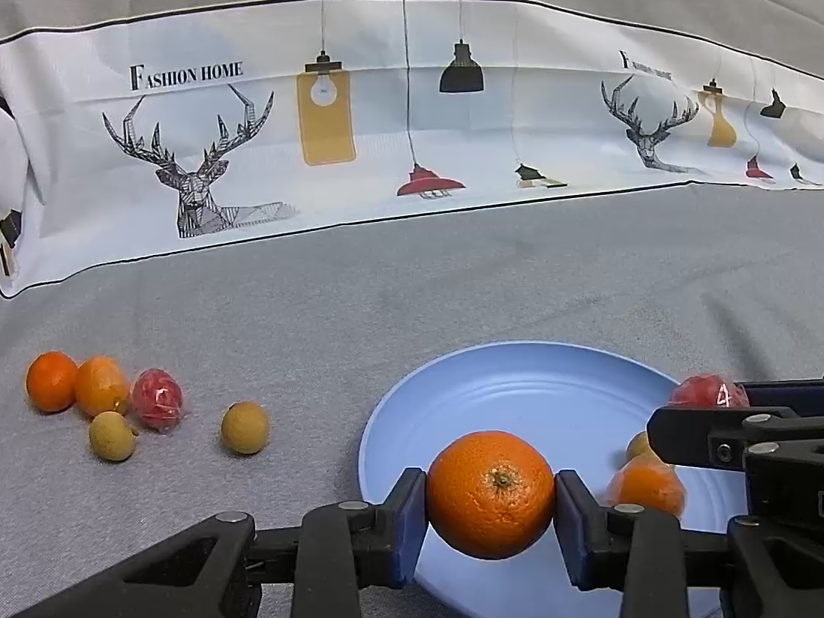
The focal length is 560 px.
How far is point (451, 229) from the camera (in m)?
0.53
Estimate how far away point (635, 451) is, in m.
0.28
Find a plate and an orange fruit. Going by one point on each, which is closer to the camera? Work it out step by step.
Plate: at (578, 403), depth ≈ 32.9 cm
Orange fruit: at (491, 494), depth ≈ 13.7 cm
Comparison: 13.7 < 32.9
Closer: orange fruit
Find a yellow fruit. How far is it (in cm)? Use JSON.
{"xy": [245, 423], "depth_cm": 26.3}
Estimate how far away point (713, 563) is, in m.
0.09
